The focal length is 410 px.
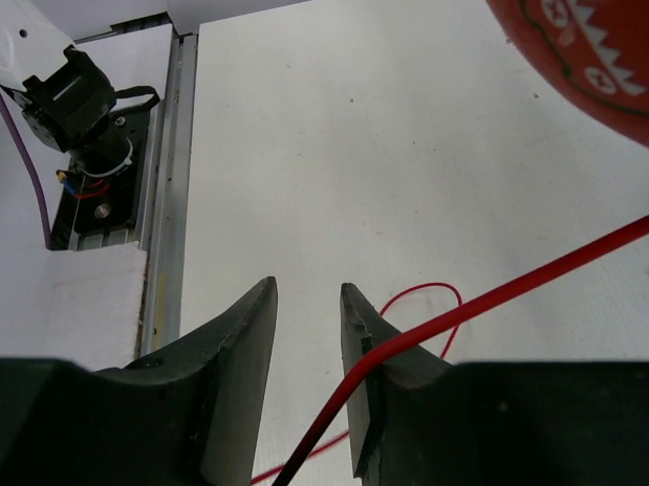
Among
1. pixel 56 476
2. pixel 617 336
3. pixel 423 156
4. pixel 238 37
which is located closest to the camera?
pixel 56 476

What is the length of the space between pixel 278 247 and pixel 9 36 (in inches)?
11.53

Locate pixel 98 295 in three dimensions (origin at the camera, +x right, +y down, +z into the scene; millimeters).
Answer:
(-232, 54, 417)

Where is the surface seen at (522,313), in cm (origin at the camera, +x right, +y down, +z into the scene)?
(16.9, 6.0, 34.8)

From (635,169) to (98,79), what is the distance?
54.7 centimetres

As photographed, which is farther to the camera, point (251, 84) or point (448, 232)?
point (251, 84)

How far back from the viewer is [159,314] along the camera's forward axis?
0.404 meters

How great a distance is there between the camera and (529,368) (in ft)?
0.109

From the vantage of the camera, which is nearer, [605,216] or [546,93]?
[605,216]

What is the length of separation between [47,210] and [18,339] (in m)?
0.169

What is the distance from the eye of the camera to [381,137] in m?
0.476

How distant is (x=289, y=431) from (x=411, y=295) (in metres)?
0.155

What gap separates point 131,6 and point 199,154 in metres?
0.350

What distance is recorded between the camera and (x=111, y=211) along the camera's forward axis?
0.467m

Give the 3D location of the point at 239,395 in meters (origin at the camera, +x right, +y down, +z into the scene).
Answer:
(-0.020, 0.036, 0.097)

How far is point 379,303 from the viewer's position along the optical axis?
372 mm

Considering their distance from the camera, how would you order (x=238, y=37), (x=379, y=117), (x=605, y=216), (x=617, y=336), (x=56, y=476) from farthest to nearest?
1. (x=238, y=37)
2. (x=379, y=117)
3. (x=605, y=216)
4. (x=617, y=336)
5. (x=56, y=476)

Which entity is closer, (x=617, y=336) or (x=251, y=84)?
(x=617, y=336)

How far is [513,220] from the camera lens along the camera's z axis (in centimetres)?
39.6

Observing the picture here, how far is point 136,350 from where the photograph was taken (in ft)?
1.257

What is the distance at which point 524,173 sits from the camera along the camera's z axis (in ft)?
1.385

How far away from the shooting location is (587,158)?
1.378 ft

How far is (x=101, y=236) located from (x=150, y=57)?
32.1cm
